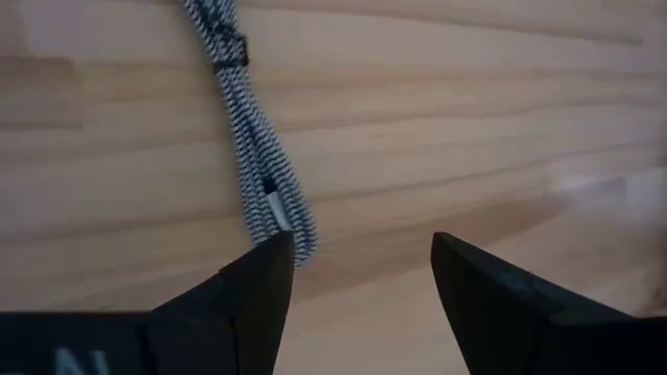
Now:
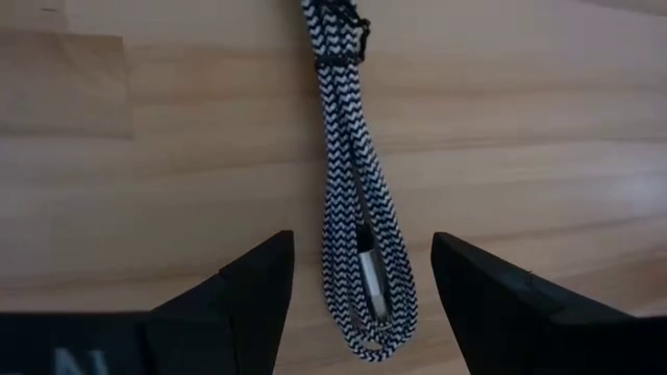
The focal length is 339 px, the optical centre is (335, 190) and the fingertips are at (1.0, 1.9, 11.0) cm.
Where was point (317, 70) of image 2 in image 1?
[215, 73]
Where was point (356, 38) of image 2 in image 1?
[241, 47]
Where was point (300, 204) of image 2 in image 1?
[219, 170]
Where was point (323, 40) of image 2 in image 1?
[216, 51]
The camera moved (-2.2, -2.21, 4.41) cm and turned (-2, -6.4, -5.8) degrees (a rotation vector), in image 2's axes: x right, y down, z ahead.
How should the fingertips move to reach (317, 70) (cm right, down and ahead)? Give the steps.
Match in image 1: (215, 73)
Lens distortion: small
With the camera's turn undone = (215, 73) rotated by (2, 6.4, 5.8) degrees = (267, 54)
Disparity in x = 267 − 317 = -50 px
Pixels from centre = 267 − 335 = -68 px
Depth = (focal length × move right − pixels from centre × move ahead) ÷ disparity = (339 × (-2.2) − (-68) × 4.41) ÷ (-50) = (-745.8 − (-299.88)) ÷ (-50) = -445.92 ÷ (-50) = 8.9 cm
Right of the camera = (x − centre x) × depth ÷ focal length = (317 − 335) × 8.9 ÷ 339 = -0.5 cm
Down from the camera = (y − centre y) × depth ÷ focal length = (70 − 190) × 8.9 ÷ 339 = -3.2 cm
Offset = (right, down, depth) − fingertips = (-0.5, -3.2, 8.9) − (1.0, 1.9, 11.0) = (-1.5, -5.1, -2.1) cm
Between the fingers? no
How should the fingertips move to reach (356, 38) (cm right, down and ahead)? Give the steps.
Match in image 1: (241, 47)
Lens distortion: small
With the camera's turn undone = (241, 47) rotated by (2, 6.4, 5.8) degrees = (295, 29)
Disparity in x = 295 − 356 = -61 px
Pixels from centre = 295 − 335 = -40 px
Depth = (focal length × move right − pixels from centre × move ahead) ÷ disparity = (339 × (-2.2) − (-40) × 4.41) ÷ (-61) = (-745.8 − (-176.4)) ÷ (-61) = -569.4 ÷ (-61) = 9.3 cm
Right of the camera = (x − centre x) × depth ÷ focal length = (356 − 335) × 9.3 ÷ 339 = 0.6 cm
Down from the camera = (y − centre y) × depth ÷ focal length = (38 − 190) × 9.3 ÷ 339 = -4.2 cm
Offset = (right, down, depth) − fingertips = (0.6, -4.2, 9.3) − (1.0, 1.9, 11.0) = (-0.4, -6.1, -1.7) cm
Between the fingers? no
